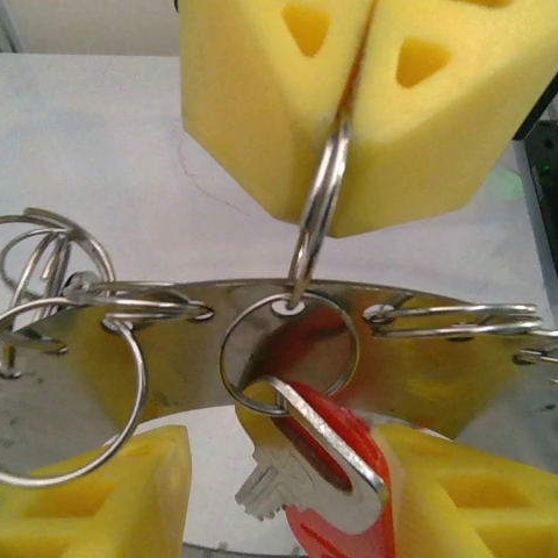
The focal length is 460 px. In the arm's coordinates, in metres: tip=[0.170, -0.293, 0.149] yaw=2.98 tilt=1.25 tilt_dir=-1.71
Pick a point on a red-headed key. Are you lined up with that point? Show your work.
Red-headed key: at (336, 459)
Spot straight below the gripper: (280, 448)
Gap right in the picture ≈ 0.010 m
Gap up in the picture ≈ -0.008 m
Picture right, in the arm's axes = (cos(yaw), sin(yaw)) = (cos(2.98), sin(2.98)) = (-0.987, 0.161)
Picture up, in the arm's axes = (-sin(yaw), cos(yaw)) = (-0.161, -0.987)
Move = gap right × picture right + gap up × picture up = 0.010 × (-0.987, 0.161) + (-0.008) × (-0.161, -0.987) = (-0.009, 0.010) m
Goal = tip + move = (0.170, -0.293) + (-0.009, 0.010) = (0.161, -0.283) m
Length of the move = √((-0.009)² + 0.010²) = 0.013 m
Lined up (within 0.02 m)? 0.013 < 0.02, so yes
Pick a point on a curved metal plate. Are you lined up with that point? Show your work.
Curved metal plate: at (446, 373)
Spot straight below the gripper: (280, 448)
Gap right in the picture ≈ 0.036 m
Gap up in the picture ≈ 0.012 m
Picture right, in the arm's axes = (cos(yaw), sin(yaw)) = (cos(2.98), sin(2.98)) = (-0.987, 0.161)
Picture up, in the arm's axes = (-sin(yaw), cos(yaw)) = (-0.161, -0.987)
Move = gap right × picture right + gap up × picture up = 0.036 × (-0.987, 0.161) + 0.012 × (-0.161, -0.987) = (-0.037, -0.006) m
Goal = tip + move = (0.170, -0.293) + (-0.037, -0.006) = (0.133, -0.299) m
Length of the move = √((-0.037)² + (-0.006)²) = 0.037 m
Lined up (within 0.02 m)? 0.037 ≥ 0.02, so no
